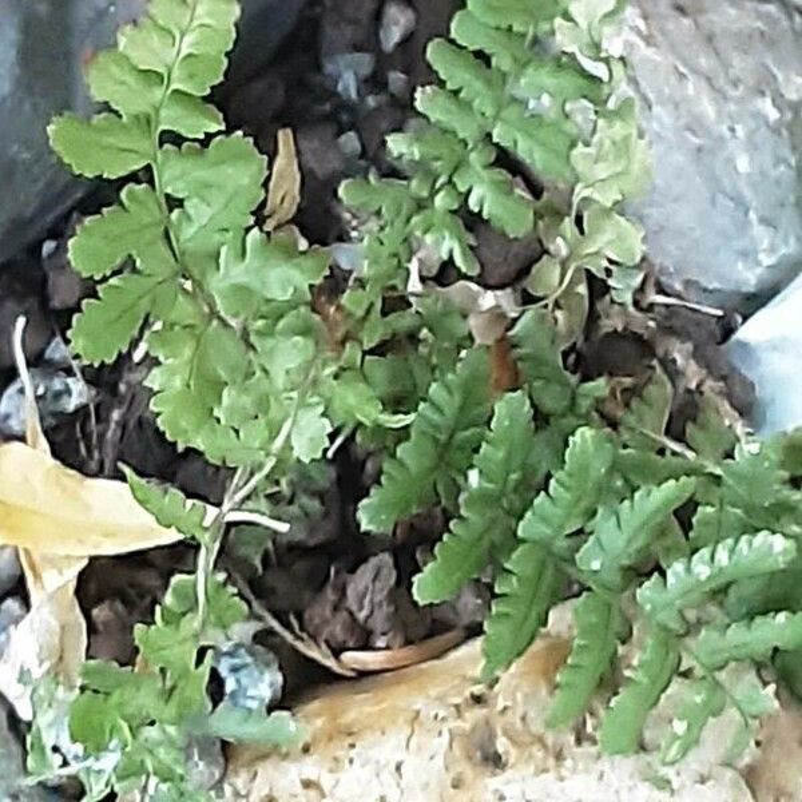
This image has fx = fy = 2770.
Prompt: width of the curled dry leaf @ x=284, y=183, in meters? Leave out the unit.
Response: 0.004

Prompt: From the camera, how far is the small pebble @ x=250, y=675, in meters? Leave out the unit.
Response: 0.391

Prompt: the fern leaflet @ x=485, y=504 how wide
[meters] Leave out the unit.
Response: 0.008

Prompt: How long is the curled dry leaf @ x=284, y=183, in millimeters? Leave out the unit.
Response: 15

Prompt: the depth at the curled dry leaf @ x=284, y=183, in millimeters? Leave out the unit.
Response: 415

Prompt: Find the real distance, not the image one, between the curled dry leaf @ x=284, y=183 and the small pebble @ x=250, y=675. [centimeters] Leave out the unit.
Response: 7.5

